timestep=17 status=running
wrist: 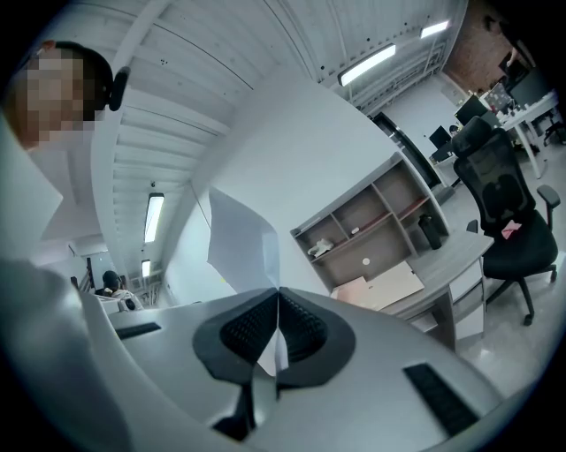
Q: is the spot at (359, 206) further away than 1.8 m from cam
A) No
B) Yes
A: A)
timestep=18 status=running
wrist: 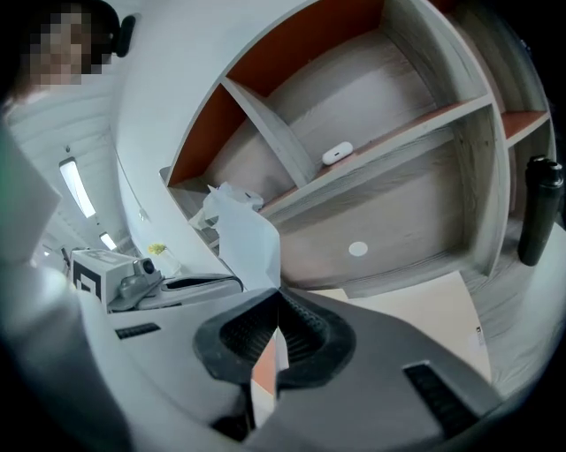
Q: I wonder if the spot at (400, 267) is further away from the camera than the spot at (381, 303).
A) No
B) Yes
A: B)
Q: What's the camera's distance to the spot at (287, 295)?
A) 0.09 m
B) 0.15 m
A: A)
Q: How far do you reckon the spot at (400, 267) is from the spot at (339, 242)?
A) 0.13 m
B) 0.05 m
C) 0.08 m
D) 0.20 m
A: D)
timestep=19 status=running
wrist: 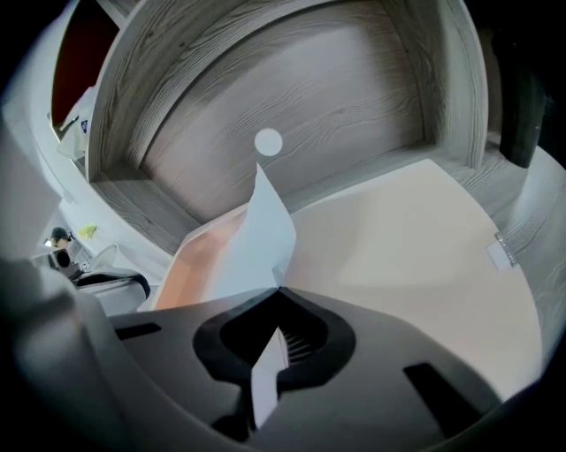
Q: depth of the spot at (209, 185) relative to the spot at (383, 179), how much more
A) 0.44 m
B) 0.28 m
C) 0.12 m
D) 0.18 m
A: C)
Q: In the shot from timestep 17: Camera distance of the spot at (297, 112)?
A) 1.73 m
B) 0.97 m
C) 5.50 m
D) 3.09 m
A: B)
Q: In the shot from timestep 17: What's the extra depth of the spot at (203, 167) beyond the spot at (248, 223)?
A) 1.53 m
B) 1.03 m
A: A)
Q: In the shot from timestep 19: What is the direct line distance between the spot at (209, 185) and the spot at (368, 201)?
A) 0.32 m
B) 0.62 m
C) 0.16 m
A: A)
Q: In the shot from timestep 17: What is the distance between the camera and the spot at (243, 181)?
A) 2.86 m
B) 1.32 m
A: B)
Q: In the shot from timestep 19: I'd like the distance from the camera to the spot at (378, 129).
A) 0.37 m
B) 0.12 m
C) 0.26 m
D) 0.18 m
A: D)
